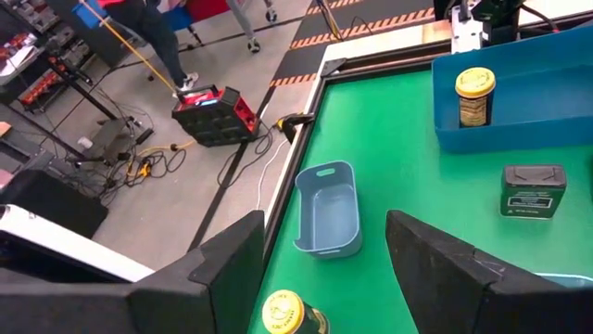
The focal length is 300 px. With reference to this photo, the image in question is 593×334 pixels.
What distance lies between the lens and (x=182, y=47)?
398.7 cm

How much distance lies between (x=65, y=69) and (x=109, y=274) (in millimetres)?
2296

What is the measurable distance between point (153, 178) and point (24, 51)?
4.393 feet

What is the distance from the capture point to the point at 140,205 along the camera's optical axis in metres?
2.274

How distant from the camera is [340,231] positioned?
493 millimetres

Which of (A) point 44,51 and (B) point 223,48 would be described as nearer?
(A) point 44,51

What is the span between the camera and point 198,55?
3.595 metres

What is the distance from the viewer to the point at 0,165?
251.1cm

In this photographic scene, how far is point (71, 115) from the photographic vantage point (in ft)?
12.571

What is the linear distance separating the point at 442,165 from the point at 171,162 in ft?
7.657

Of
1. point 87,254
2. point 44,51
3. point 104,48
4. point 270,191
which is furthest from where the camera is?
point 104,48

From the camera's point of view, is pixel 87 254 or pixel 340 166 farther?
pixel 87 254

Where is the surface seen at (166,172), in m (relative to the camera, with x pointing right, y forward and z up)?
(-1.064, 2.394, -0.018)

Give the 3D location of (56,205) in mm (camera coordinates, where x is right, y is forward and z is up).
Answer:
(-1683, 2054, -246)

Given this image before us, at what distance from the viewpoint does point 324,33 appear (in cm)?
264.2

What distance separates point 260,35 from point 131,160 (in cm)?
180.7

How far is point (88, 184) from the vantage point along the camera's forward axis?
8.314 ft

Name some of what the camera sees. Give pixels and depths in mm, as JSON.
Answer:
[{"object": "pale blue bin", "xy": [329, 209], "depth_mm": 529}, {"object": "yellow-lidded jar", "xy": [288, 314], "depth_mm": 339}]
